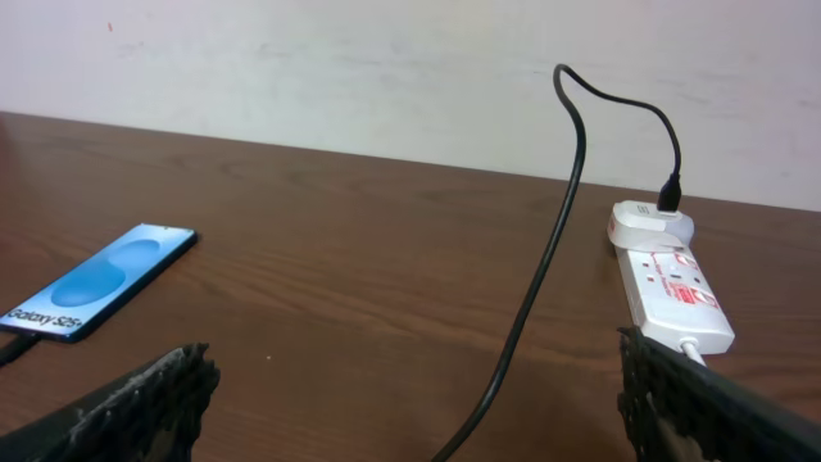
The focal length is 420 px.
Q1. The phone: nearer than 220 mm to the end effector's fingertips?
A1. no

